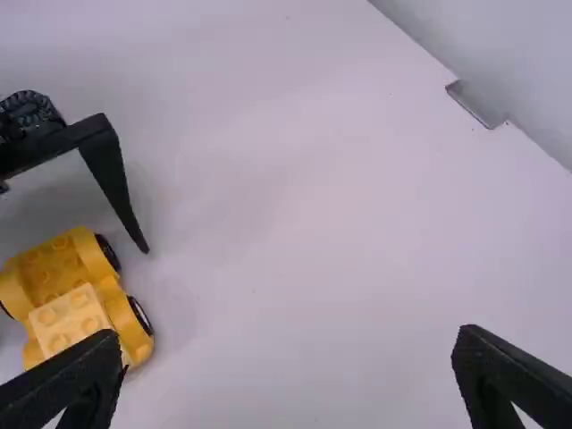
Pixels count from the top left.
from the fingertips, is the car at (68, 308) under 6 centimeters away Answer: No.
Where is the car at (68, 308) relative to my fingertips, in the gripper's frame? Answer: 11.5 centimeters left; 4.8 centimeters down; 7.1 centimeters forward.
